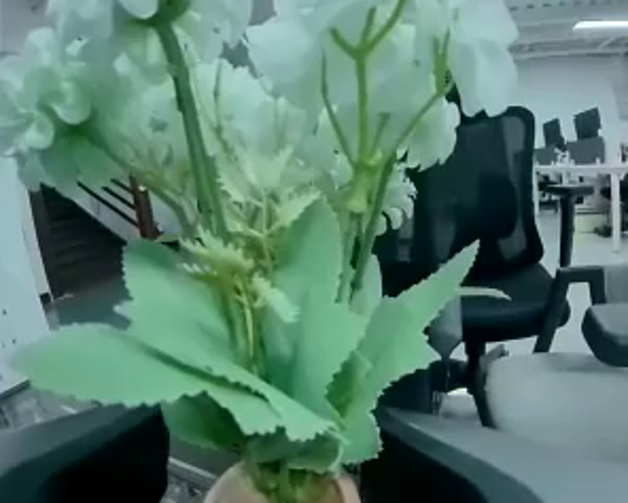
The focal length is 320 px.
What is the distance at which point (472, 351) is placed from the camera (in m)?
1.015

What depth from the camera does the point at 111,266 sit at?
11.678ft

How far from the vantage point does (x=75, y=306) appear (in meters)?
2.345

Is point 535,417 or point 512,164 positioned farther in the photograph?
point 512,164

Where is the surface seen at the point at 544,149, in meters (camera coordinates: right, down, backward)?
(3.004, -1.290, -3.727)

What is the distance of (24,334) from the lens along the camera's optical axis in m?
0.474

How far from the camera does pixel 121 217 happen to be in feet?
13.518

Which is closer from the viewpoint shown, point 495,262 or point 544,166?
point 495,262

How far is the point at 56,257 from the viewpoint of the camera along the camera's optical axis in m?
2.876

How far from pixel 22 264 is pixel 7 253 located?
0.051m

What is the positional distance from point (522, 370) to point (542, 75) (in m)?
4.982

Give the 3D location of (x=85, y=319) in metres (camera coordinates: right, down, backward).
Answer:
(-1.710, 0.524, -2.036)

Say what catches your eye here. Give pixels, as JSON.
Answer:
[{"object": "flowers", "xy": [264, 147]}]

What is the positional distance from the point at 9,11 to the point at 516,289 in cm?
587.1

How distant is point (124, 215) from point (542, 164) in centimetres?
578.8

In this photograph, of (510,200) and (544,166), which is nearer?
(510,200)

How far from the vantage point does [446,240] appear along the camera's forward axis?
1.150 metres

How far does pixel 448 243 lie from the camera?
45.13 inches
